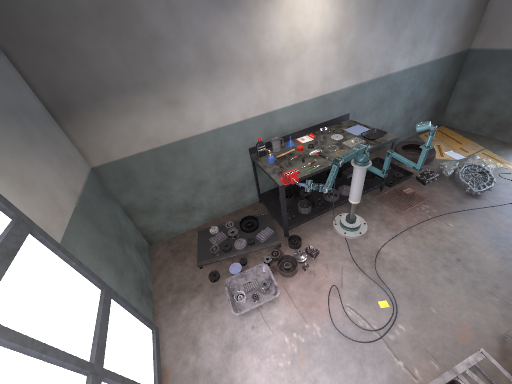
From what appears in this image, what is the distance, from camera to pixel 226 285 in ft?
7.021

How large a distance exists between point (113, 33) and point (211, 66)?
778 mm

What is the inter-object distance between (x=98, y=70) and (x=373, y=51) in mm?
3028

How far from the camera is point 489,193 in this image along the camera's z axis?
2626mm

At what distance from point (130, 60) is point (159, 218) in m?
1.692

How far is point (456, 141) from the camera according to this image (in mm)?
3584

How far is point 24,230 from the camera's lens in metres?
1.013

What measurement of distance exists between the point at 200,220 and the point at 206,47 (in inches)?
79.37

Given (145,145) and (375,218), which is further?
(375,218)

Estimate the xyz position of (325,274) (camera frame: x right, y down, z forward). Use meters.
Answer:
(0.710, 0.843, 2.145)

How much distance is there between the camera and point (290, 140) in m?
2.635

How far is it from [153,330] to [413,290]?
7.833 feet

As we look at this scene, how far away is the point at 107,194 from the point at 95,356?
4.916ft

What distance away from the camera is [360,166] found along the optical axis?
194.4cm

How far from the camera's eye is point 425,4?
2.611 metres

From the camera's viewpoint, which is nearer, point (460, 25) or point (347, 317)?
point (347, 317)

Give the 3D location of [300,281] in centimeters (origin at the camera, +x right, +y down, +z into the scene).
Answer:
(45.1, 90.8, 212.8)

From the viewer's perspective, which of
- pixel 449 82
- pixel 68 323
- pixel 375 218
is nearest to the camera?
pixel 68 323

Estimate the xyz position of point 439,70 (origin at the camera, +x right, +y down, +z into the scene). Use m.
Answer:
(2.913, -1.929, 3.331)

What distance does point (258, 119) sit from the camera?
249.2cm

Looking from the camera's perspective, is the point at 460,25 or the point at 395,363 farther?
the point at 460,25

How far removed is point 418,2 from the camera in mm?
2557

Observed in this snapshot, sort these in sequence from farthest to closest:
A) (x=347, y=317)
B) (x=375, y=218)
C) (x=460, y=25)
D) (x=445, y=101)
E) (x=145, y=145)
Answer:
(x=445, y=101) → (x=460, y=25) → (x=375, y=218) → (x=145, y=145) → (x=347, y=317)
